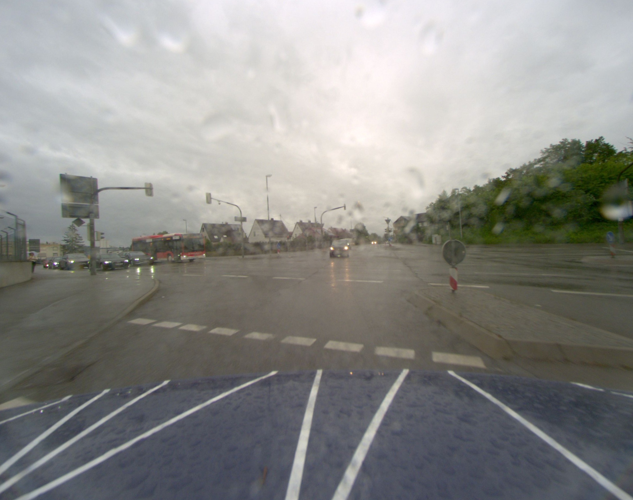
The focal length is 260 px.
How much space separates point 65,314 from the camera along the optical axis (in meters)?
6.20

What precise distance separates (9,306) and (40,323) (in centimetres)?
272

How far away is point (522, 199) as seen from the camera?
30951 mm

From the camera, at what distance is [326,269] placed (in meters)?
13.8

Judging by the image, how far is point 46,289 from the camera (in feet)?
32.6

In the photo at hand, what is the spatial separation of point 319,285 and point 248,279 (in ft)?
12.9

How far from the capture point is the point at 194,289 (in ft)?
31.3

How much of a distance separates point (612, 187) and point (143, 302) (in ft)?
131

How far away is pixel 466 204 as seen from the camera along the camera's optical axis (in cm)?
3755

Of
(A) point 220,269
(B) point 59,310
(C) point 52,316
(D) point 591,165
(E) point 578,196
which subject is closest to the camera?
(C) point 52,316

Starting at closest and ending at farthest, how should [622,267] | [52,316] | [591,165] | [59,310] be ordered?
[52,316] < [59,310] < [622,267] < [591,165]

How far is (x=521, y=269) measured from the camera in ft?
37.1

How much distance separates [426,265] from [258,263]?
11.9 meters

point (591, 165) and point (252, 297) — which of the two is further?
point (591, 165)

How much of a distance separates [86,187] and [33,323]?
14.7 m

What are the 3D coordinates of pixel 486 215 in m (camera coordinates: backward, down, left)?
(-35.25, -4.88, -23.87)

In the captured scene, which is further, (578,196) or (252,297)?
(578,196)

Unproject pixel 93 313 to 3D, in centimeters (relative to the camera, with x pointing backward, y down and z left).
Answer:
(-625, 150, 533)

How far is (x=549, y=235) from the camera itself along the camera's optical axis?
26170 millimetres

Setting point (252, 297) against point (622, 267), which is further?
point (622, 267)

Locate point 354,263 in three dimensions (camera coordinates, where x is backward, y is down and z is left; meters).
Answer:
(-16.86, 0.88, -2.49)

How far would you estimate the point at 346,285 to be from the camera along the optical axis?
8887mm

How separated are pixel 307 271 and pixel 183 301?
22.4 ft
